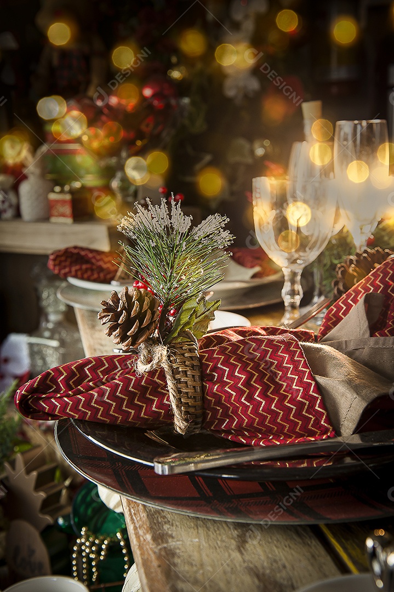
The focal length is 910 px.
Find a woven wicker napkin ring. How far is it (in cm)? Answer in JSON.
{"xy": [185, 386], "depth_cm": 57.8}
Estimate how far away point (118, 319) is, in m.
0.587
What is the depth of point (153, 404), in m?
0.592
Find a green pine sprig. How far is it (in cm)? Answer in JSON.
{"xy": [177, 263], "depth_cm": 61.9}
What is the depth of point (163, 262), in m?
0.623
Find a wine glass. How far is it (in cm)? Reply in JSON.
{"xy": [314, 171], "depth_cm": 92.5}
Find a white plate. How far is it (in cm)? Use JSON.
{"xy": [228, 302], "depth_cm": 90.0}
